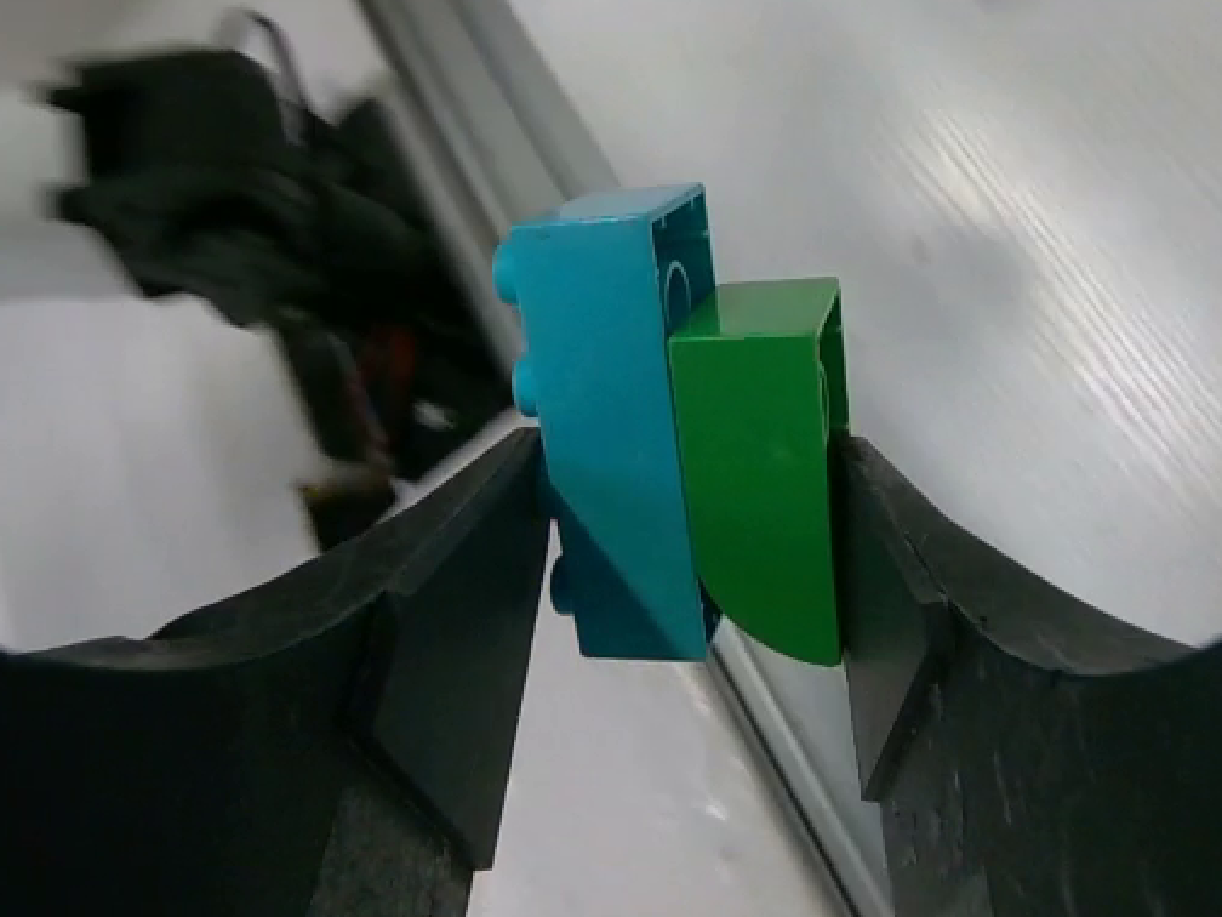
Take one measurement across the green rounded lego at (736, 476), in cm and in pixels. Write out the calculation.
True size ≈ 1.8 cm
Endpoints: (684, 480), (827, 471)
Apparent size = √((827 − 684)² + (480 − 471)²) = 143 px
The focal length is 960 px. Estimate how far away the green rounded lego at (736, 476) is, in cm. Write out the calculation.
Distance from the camera = focal length × true size / apparent size = 960 × 1.8 / 143 = 12.1 cm
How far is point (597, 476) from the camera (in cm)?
12.6
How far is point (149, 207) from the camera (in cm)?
31.0
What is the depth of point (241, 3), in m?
0.555
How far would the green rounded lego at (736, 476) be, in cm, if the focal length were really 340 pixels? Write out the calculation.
Distance from the camera = focal length × true size / apparent size = 340 × 1.8 / 143 = 4.3 cm
